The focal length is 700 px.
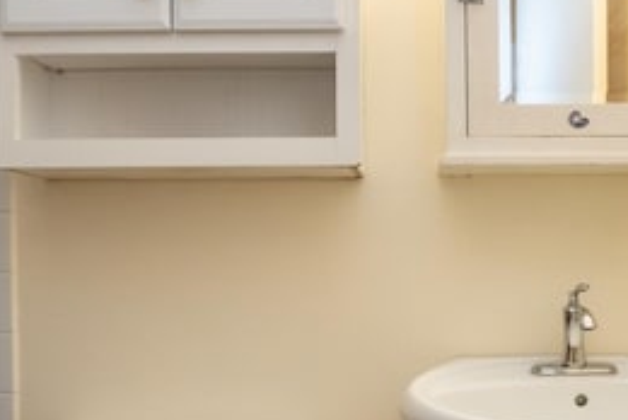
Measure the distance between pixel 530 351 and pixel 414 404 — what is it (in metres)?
0.40

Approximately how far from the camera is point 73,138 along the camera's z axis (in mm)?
1277

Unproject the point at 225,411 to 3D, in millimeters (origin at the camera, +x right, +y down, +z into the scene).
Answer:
(-154, 366, 1253)

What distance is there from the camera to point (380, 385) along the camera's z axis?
4.06 feet

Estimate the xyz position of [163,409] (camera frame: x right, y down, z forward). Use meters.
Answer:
(-0.27, 0.36, 1.26)

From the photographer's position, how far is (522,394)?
3.59 feet

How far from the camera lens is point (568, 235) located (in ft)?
4.02

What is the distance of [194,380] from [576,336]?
676mm

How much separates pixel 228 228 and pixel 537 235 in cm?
56

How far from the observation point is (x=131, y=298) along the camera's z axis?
1.28 metres

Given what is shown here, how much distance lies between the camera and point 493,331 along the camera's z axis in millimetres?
1225

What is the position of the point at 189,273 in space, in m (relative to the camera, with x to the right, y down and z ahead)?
(-0.22, 0.12, 1.28)

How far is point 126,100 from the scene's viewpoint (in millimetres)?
1318

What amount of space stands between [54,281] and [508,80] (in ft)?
2.87

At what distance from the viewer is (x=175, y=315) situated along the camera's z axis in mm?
1275

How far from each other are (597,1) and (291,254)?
690mm

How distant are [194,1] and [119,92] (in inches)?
11.0

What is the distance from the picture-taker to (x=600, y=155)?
111cm
